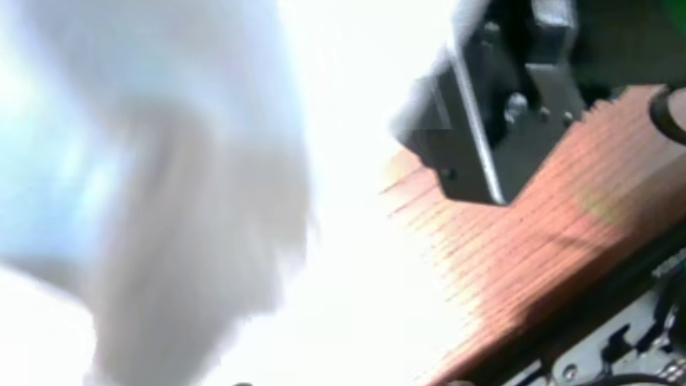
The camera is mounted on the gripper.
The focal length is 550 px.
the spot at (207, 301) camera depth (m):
0.220
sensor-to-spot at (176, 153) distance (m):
0.195
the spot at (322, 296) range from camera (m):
0.240
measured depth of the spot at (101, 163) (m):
0.186
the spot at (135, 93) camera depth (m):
0.182
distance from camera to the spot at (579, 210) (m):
0.284
